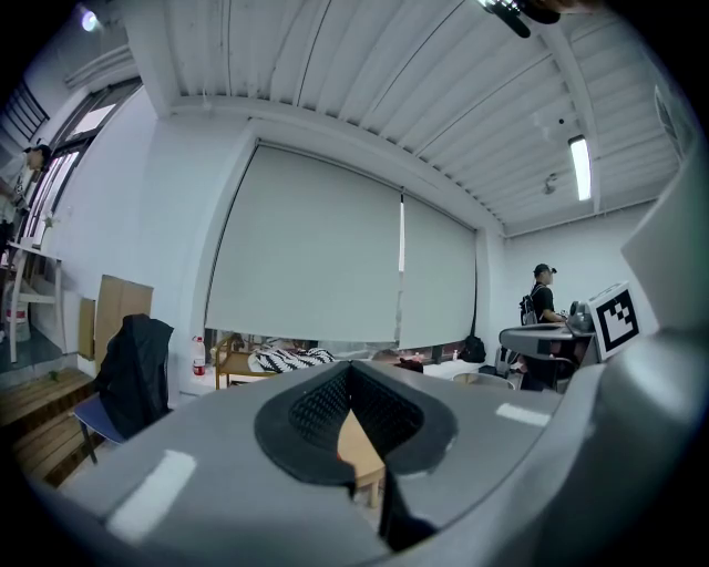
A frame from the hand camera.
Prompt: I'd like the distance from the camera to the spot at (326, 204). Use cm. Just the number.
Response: 151

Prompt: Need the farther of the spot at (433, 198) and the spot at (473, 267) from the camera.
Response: spot at (473, 267)

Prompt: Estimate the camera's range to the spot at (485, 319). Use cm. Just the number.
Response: 222

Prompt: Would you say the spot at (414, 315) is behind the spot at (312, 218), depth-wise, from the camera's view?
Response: Yes

